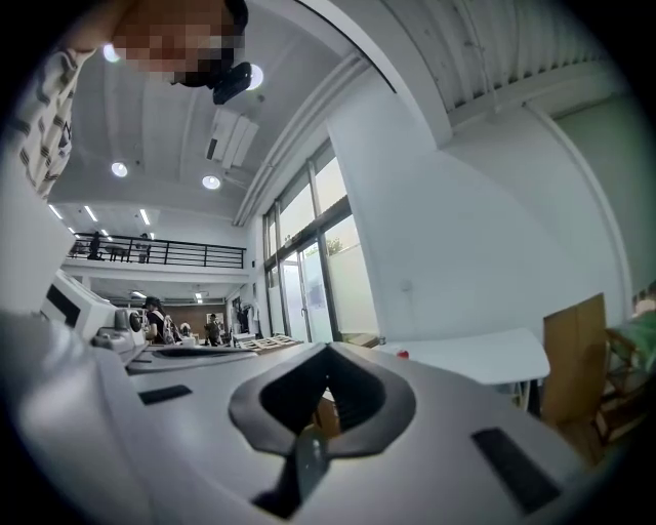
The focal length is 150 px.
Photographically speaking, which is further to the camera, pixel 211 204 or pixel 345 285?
pixel 211 204

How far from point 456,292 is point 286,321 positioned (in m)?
3.24

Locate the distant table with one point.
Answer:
(482,360)

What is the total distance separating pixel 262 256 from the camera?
175.75 inches

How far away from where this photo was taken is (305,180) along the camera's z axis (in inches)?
131.65

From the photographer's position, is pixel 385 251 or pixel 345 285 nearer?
pixel 385 251

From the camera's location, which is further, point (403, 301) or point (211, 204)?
point (211, 204)

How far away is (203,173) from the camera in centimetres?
350.6

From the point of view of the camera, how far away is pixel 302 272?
3.05m

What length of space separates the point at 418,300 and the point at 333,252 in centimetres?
156.7

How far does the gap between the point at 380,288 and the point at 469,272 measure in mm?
829

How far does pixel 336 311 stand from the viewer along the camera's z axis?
2391 mm

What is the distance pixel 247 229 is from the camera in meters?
5.27

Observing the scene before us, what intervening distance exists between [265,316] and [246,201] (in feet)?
11.56

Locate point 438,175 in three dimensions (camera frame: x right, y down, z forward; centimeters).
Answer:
(100.5, -80.7, 114.5)

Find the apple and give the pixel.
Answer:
(402,356)

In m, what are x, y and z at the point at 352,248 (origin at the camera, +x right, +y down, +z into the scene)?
(0.336, -0.214, 2.255)

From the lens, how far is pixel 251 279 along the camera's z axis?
4470 millimetres

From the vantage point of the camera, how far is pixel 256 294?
407.6 centimetres
